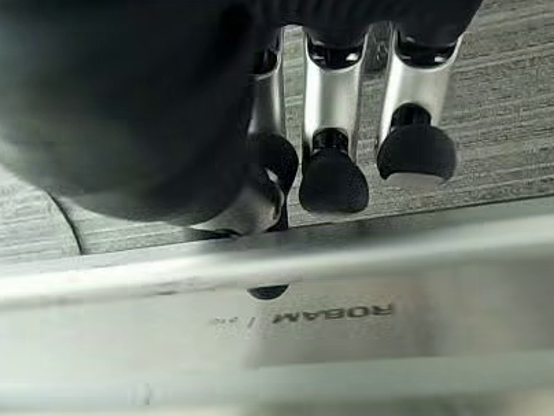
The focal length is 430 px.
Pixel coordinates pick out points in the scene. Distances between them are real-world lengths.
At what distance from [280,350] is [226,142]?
0.12 m

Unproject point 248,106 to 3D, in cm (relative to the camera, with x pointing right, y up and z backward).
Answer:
(-0.5, 1.8, -7.8)

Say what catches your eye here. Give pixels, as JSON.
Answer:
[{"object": "dishwasher handle", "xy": [276, 253]}]

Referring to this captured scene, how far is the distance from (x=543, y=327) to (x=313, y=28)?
0.12 metres

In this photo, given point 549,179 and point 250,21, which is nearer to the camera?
point 250,21

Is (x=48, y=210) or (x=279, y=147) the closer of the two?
(x=279, y=147)

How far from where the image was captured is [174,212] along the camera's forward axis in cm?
8.1

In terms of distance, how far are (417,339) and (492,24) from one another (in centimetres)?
48.9

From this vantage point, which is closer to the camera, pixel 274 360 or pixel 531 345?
pixel 531 345

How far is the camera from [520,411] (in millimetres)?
97

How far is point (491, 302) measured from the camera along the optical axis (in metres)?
0.15

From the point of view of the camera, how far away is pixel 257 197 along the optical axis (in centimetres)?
9.7

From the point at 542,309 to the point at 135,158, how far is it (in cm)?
14.3

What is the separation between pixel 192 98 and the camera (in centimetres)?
6.2

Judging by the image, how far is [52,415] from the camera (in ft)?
0.47

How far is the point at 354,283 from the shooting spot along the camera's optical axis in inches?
6.56

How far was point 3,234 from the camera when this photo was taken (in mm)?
701

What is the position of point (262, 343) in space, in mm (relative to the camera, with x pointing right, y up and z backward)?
(-6, -56, -180)
